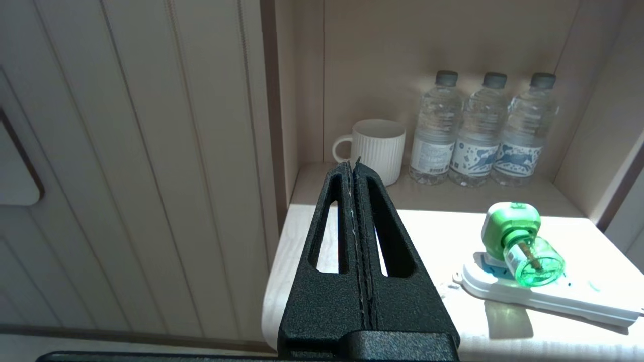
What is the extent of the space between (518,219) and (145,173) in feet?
2.445

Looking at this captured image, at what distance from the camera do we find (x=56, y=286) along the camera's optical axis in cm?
102.5

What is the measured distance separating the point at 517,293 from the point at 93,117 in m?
0.825

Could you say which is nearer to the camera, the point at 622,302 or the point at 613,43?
the point at 622,302

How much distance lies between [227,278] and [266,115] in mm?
639

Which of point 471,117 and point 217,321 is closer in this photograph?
point 471,117

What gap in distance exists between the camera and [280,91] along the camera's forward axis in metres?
0.423

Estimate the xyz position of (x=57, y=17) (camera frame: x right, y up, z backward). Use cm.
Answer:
(-48.5, 30.8, -59.2)

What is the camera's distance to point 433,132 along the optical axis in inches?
20.69

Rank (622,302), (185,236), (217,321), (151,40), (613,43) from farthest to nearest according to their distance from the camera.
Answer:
(217,321), (185,236), (151,40), (613,43), (622,302)

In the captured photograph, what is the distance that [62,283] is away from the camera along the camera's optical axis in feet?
3.330

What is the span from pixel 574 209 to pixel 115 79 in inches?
33.53

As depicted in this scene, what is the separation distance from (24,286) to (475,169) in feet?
4.461

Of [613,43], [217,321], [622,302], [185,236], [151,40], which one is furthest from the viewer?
[217,321]

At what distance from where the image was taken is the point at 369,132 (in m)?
0.579

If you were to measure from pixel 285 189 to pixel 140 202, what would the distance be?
501 mm

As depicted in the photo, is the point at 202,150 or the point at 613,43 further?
the point at 202,150

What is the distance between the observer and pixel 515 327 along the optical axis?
1.138ft

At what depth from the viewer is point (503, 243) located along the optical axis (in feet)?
1.113

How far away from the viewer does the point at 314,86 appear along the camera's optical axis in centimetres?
56.2

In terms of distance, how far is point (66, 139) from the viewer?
73.0 cm

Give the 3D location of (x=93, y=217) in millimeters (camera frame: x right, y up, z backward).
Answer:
(-602, -85, -849)

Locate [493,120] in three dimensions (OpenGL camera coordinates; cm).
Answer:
(26.5, 10.2, -50.8)
